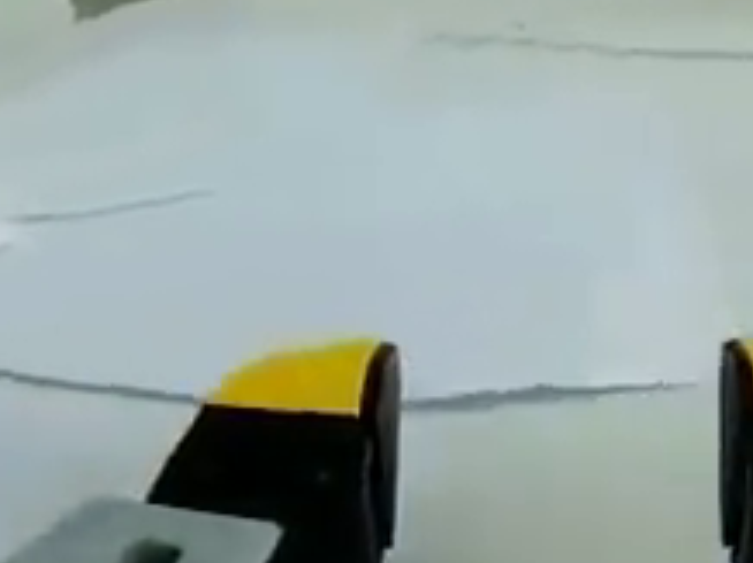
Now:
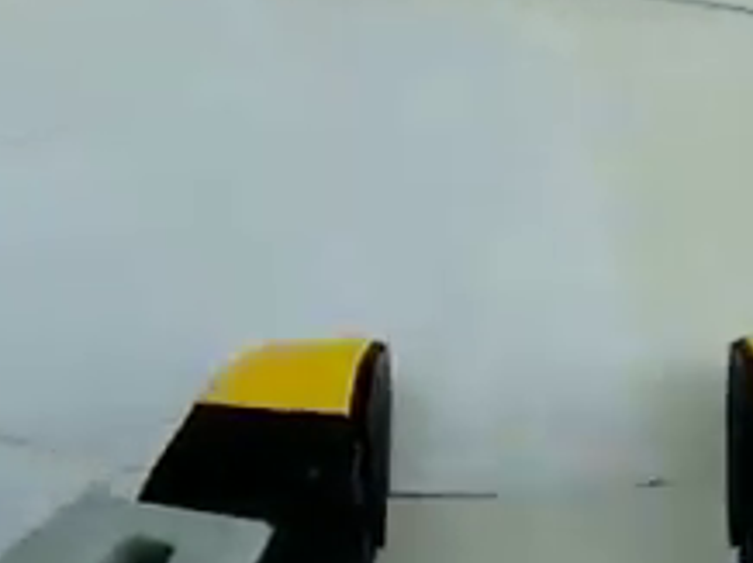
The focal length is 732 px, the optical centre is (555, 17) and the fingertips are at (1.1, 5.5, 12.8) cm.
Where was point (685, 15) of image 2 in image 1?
[726, 71]
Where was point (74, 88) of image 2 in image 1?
[199, 163]
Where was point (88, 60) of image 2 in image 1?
[206, 142]
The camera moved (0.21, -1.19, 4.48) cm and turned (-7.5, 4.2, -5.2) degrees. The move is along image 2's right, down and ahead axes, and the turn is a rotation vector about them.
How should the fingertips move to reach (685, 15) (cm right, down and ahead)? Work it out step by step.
In image 1: (726, 71)
Lens distortion: too large to triangulate
Estimated depth ~ 30.0 cm
Right of the camera = (x - centre x) * depth / focal length = (685 - 555) * 30.0 / 732 = 5.3 cm
Down from the camera = (y - centre y) * depth / focal length = (15 - 17) * 30.0 / 732 = -0.1 cm
From the fingertips = (right, down, depth) - fingertips = (5.3, -0.1, 30.0) - (1.1, 5.5, 12.8) = (4.2, -5.6, 17.2) cm
Would closing now pinch that exact spot? no
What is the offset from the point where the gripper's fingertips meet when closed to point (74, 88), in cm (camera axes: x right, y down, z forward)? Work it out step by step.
In image 1: (199, 163)
Lens distortion: too large to triangulate
Estimated depth ~ 21.8 cm
Right of the camera ~ -17.1 cm
Down from the camera ~ 2.5 cm
From the fingertips = (right, down, depth) - fingertips = (-17.1, 2.5, 21.8) - (1.1, 5.5, 12.8) = (-18.2, -3.0, 9.0) cm
Would closing now pinch that exact spot? no
